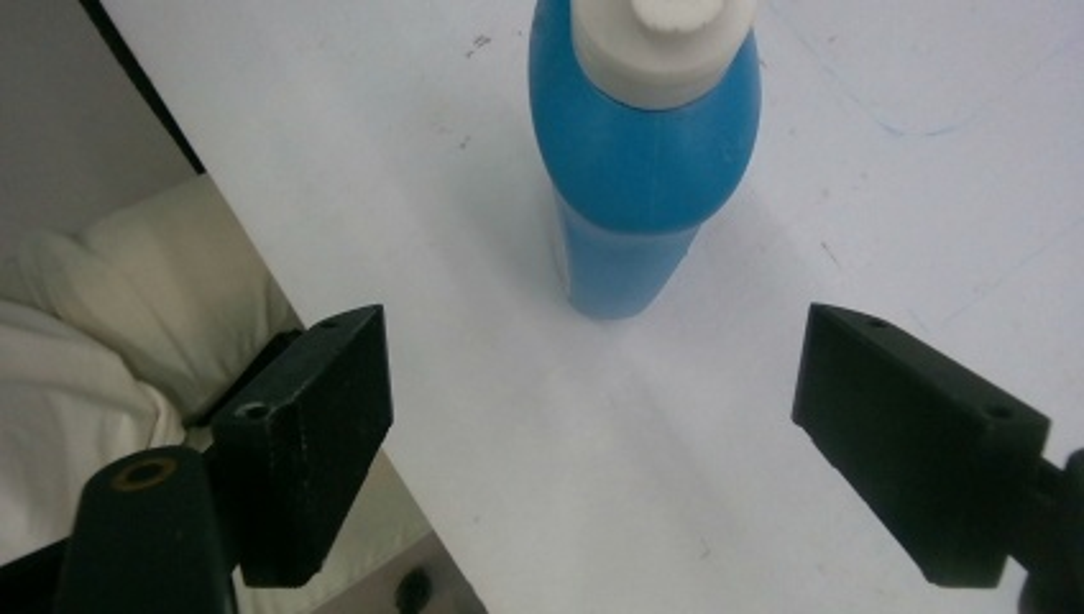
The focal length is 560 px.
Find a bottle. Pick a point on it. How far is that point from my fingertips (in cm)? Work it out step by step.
Where the fingertips would meet: at (584, 339), depth ≈ 11.2 cm
Bottle: at (642, 65), depth ≈ 9.2 cm
Ahead = object depth - fingertip depth = 9.2 - 11.2 = -2.0 cm
Right of the fingertips ≈ 0.8 cm
Down from the fingertips ≈ -4.7 cm
Straight-line distance = sqrt(ahead^2 + right^2 + down^2) = sqrt((-2.0)^2 + 0.8^2 + (-4.7)^2) = 5.2 cm
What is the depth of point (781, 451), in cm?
26.2
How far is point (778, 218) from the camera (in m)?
0.277
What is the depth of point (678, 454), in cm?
26.4
